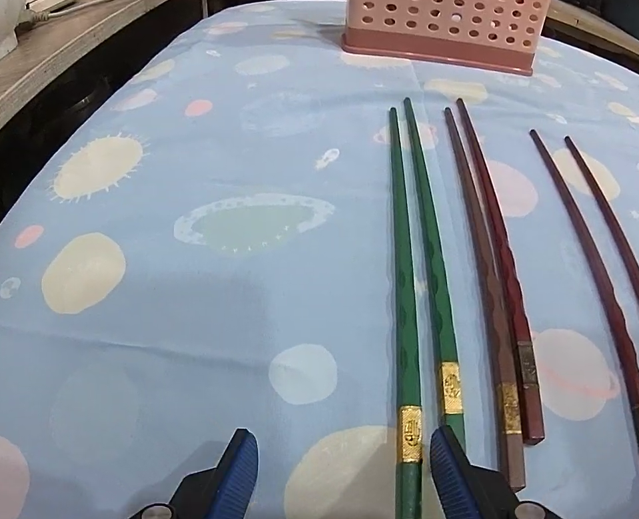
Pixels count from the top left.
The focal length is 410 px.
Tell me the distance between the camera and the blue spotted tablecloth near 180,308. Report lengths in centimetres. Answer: That's 16 centimeters.
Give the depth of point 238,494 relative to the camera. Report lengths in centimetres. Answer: It's about 9 centimeters away.
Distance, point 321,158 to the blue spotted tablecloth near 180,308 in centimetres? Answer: Around 11 centimeters, point to point.
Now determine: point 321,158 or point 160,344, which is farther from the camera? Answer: It's point 321,158.
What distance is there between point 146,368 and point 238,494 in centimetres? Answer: Around 7 centimeters.
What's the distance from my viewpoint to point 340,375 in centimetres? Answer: Approximately 14 centimeters.
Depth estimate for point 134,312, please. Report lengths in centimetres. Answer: About 16 centimeters.
